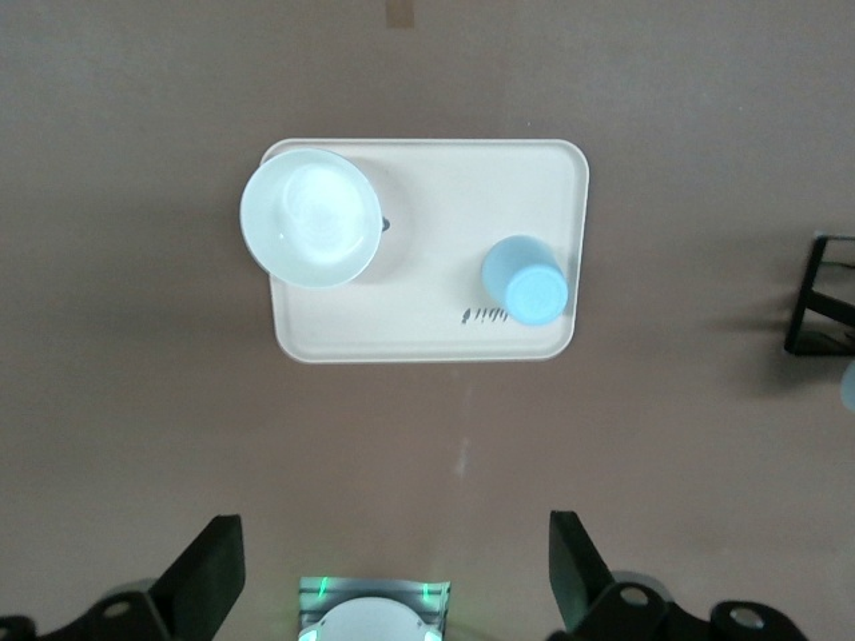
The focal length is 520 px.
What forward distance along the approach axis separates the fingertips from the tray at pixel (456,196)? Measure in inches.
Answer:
13.5 in
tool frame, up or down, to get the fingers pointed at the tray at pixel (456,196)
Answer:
up
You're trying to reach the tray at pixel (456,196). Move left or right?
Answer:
right
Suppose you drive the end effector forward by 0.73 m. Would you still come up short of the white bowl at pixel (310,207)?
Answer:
nope
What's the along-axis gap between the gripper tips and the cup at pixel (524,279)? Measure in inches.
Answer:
11.0 in
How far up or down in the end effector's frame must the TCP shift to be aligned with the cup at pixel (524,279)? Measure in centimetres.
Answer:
7.7 cm up
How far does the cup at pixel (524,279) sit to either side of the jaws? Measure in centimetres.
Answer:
8.8 cm right
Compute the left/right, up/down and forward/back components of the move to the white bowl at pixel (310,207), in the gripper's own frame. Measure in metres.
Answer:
0.100 m left, then 0.143 m up, then 0.319 m forward
